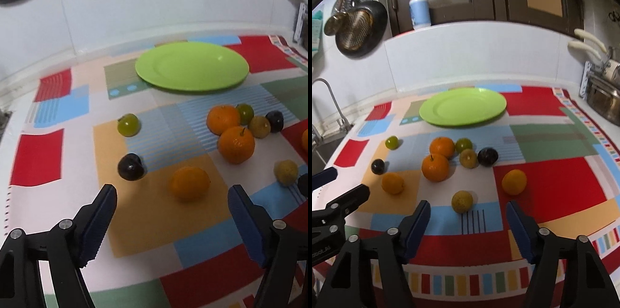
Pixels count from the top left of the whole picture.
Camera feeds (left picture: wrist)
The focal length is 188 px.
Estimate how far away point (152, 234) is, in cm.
15.2
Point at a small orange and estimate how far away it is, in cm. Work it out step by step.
Position in the image: (189, 182)
Endpoints: (168, 184), (210, 184)
Apparent span = 210 − 168 = 42 px
Real span ≈ 3.8 cm
Distance = focal length × real span / apparent span = 188 × 3.8 / 42 = 17.0 cm
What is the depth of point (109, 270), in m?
0.127
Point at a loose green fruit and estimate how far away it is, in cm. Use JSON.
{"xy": [128, 125], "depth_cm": 22.1}
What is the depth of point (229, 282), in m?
0.117
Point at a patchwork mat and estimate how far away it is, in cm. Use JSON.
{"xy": [45, 151], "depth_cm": 22.1}
